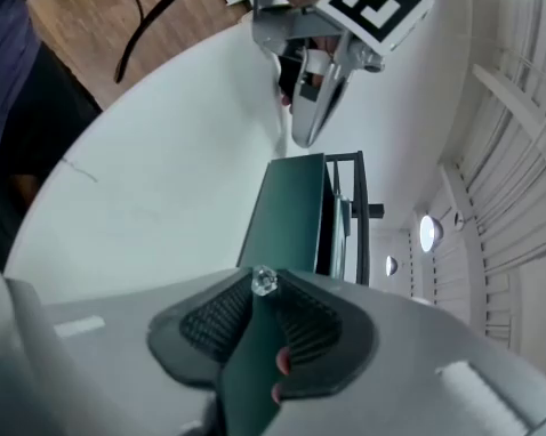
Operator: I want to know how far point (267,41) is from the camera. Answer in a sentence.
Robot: Point (267,41) sits 11.6 cm from the camera.
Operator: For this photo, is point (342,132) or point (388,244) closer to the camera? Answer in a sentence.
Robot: Between point (388,244) and point (342,132), the nearer to the camera turns out to be point (342,132).
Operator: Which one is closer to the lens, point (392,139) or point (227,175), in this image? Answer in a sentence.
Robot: Between point (392,139) and point (227,175), the one closer to the camera is point (227,175).
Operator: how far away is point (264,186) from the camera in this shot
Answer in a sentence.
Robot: Point (264,186) sits 15.5 cm from the camera.
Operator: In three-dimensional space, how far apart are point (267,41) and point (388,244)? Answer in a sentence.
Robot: Going straight from point (267,41) to point (388,244) covers 412.4 cm.
